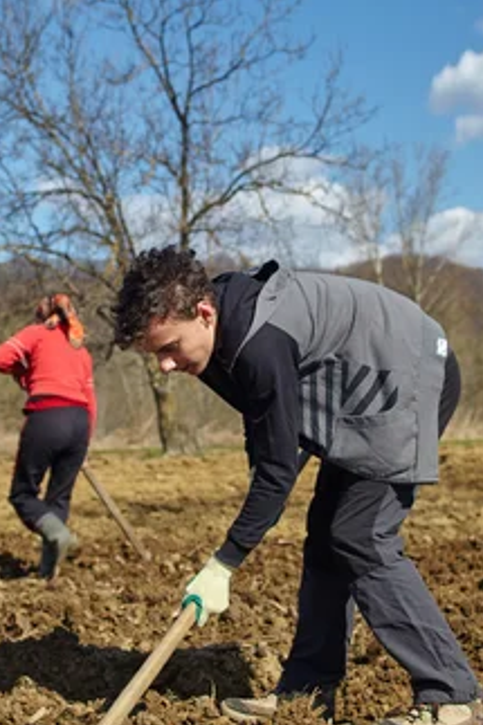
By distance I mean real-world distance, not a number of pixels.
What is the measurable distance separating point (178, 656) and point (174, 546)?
135 inches

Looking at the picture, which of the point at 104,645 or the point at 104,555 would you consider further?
the point at 104,555

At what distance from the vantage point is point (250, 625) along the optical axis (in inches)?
214

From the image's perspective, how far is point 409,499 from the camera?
3.90 metres

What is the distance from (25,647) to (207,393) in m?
19.3

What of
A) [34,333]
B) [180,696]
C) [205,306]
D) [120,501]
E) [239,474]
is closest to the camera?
[205,306]

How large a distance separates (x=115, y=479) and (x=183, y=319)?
928 centimetres

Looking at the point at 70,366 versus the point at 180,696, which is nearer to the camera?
the point at 180,696

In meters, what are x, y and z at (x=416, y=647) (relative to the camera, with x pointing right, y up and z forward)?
(0.58, -0.94, 3.77)

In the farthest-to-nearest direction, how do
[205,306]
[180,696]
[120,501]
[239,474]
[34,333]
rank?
1. [239,474]
2. [120,501]
3. [34,333]
4. [180,696]
5. [205,306]

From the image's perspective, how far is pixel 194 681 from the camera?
4555 millimetres

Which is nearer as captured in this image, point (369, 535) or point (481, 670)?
point (369, 535)

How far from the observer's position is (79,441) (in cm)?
690

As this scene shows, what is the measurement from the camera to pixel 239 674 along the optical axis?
4663mm

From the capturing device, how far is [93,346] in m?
17.2

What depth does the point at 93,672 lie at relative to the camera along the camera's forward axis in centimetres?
476

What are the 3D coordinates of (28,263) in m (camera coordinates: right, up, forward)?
(-3.29, 1.52, 16.88)

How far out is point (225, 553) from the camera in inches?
145

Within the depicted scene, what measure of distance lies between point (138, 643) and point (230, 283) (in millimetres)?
2264

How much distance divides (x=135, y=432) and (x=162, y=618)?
53.9 feet

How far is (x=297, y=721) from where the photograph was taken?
12.9ft

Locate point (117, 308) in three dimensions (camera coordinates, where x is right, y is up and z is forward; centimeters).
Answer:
(-40, 17, 353)

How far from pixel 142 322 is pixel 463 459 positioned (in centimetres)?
1033
